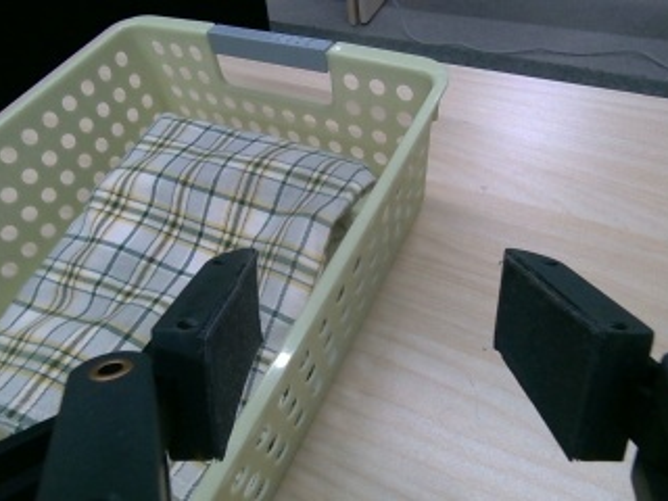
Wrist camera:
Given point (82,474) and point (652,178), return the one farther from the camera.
Point (652,178).

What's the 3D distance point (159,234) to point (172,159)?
1.6 in.

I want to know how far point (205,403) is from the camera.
2.8 in.

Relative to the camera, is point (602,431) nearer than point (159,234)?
Yes.

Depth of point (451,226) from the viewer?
10.2 in.

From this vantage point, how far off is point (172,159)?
9.6 in.

